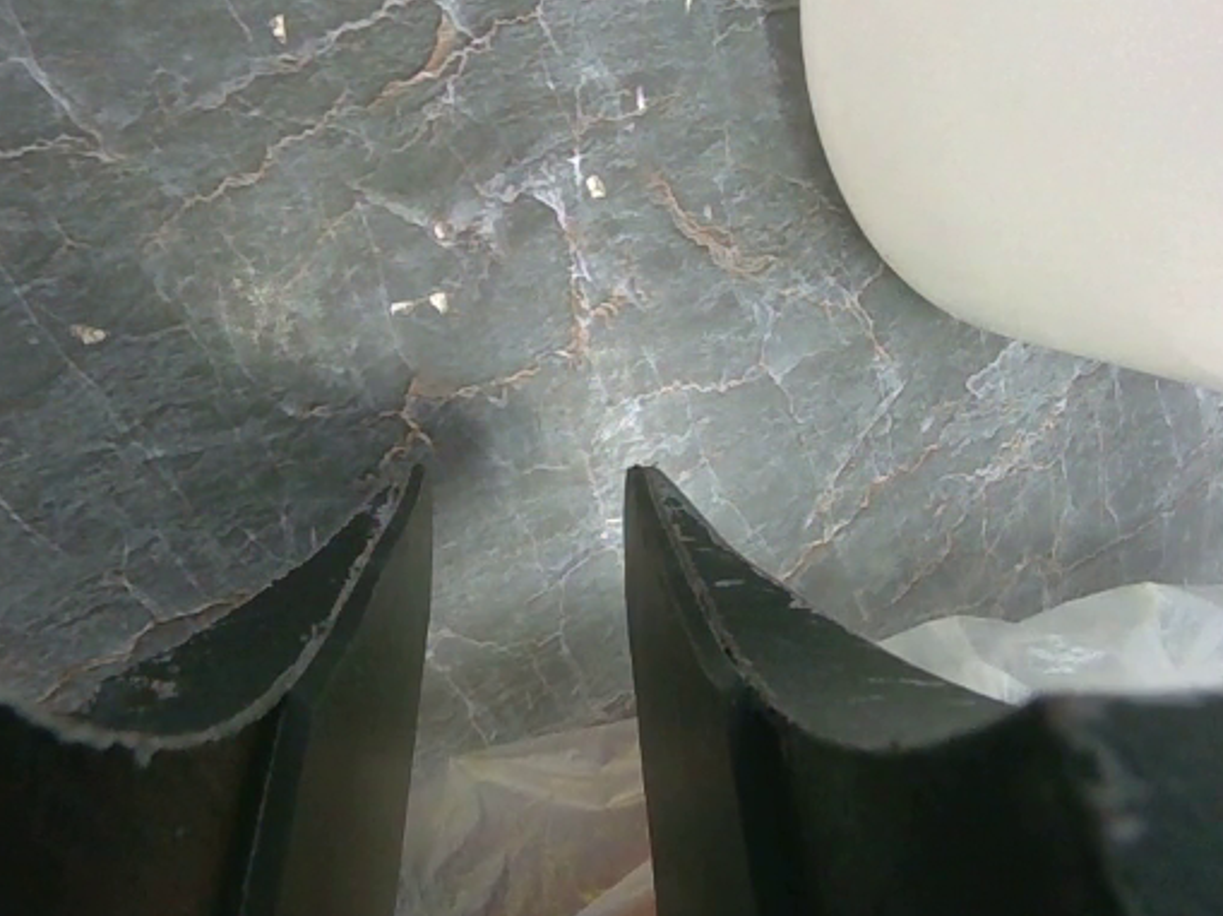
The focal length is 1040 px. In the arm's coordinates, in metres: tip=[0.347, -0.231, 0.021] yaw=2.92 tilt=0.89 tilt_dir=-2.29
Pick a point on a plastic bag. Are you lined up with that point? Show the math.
Plastic bag: at (527, 847)
Spot straight below the gripper: (486, 476)
Error right in the picture ≈ 0.007 m
Error up in the picture ≈ -0.065 m
Picture right, in the arm's axes = (cos(yaw), sin(yaw)) = (cos(2.92), sin(2.92)) = (-0.976, 0.220)
Picture up, in the arm's axes = (-sin(yaw), cos(yaw)) = (-0.220, -0.976)
Move = error right * picture right + error up * picture up = 0.007 * (-0.976, 0.220) + (-0.065) * (-0.220, -0.976) = (0.007, 0.065) m
Goal = tip + move = (0.347, -0.231) + (0.007, 0.065) = (0.354, -0.166) m
Distance to move = sqrt(0.007^2 + 0.065^2) = 0.065 m
Lined up (within 0.02 m)? 0.065 >= 0.02, so no
